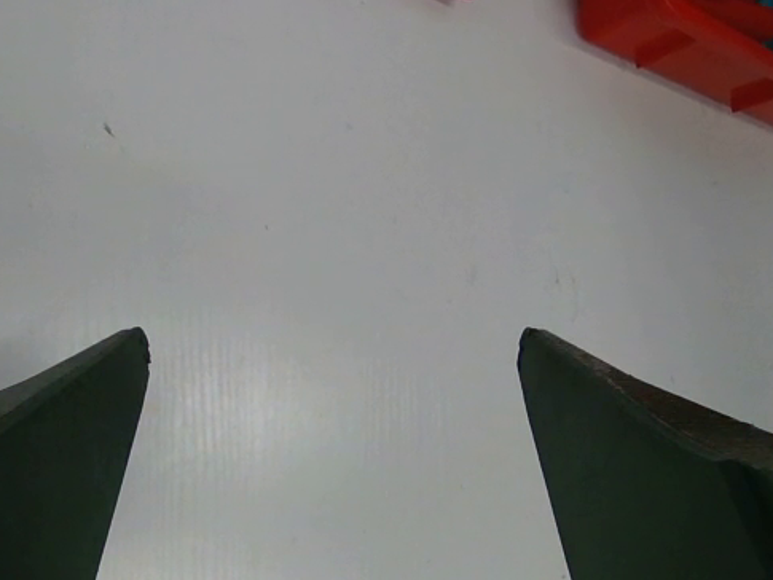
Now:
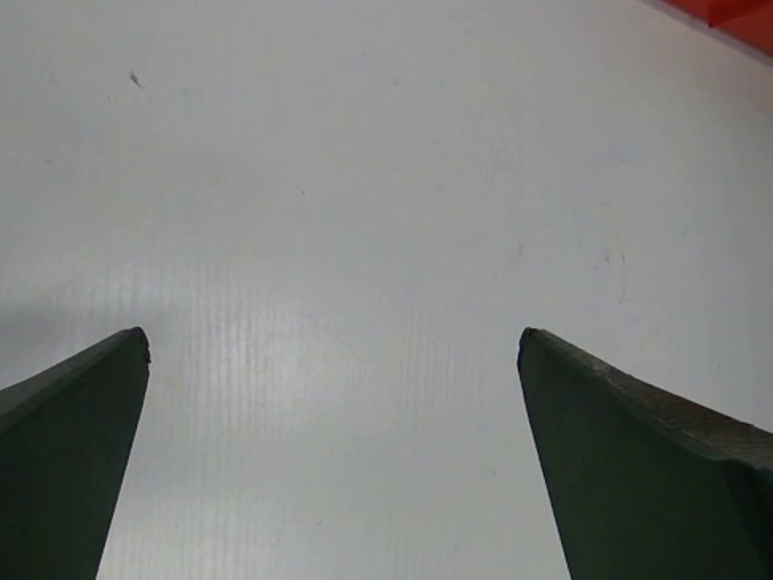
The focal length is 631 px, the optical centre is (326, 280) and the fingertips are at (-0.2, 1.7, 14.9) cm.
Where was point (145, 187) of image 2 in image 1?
[121, 226]
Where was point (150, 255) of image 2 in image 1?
[127, 289]
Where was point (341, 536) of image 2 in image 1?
[316, 552]
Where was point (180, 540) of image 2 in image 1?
[160, 561]
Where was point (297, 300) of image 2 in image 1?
[265, 327]
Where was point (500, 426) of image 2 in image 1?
[466, 443]
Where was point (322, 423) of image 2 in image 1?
[293, 443]
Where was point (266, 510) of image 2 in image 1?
[243, 530]
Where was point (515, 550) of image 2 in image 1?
[485, 563]
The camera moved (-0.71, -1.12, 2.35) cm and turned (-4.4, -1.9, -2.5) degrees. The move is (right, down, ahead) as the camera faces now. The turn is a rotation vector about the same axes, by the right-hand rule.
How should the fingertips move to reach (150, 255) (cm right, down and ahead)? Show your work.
In image 1: (127, 289)
Lens distortion: small
Without the rotation = (127, 289) rotated by (4.4, 1.9, 2.5) degrees = (150, 232)
Parallax in y = 232 - 255 = -23 px
Pixels from centre = 232 - 280 = -48 px
Depth = (focal length * move down - pixels from centre * move ahead) / parallax = (631 * (-1.12) - (-48) * 2.35) / (-23) = (-706.72 - (-112.8)) / (-23) = -593.92 / (-23) = 25.8 cm
Right of the camera = (x - centre x) * depth / focal length = (150 - 326) * 25.8 / 631 = -7.2 cm
Down from the camera = (y - centre y) * depth / focal length = (255 - 280) * 25.8 / 631 = -1.0 cm
From the fingertips = (right, down, depth) - fingertips = (-7.2, -1.0, 25.8) - (-0.2, 1.7, 14.9) = (-7.0, -2.7, 10.9) cm
Is that point where the fingertips would close? no
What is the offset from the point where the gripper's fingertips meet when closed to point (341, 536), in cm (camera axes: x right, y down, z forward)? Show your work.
In image 1: (316, 552)
Lens distortion: small
Without the rotation = (316, 552) rotated by (4.4, 1.9, 2.5) degrees = (326, 496)
Parallax in y = 496 - 536 = -40 px
Pixels from centre = 496 - 280 = 216 px
Depth = (focal length * move down - pixels from centre * move ahead) / parallax = (631 * (-1.12) - 216 * 2.35) / (-40) = (-706.72 - 507.6) / (-40) = -1214.32 / (-40) = 30.4 cm
Right of the camera = (x - centre x) * depth / focal length = (341 - 326) * 30.4 / 631 = 0.7 cm
Down from the camera = (y - centre y) * depth / focal length = (536 - 280) * 30.4 / 631 = 12.3 cm
From the fingertips = (right, down, depth) - fingertips = (0.7, 12.3, 30.4) - (-0.2, 1.7, 14.9) = (0.9, 10.6, 15.5) cm
Is that point where the fingertips would close? no
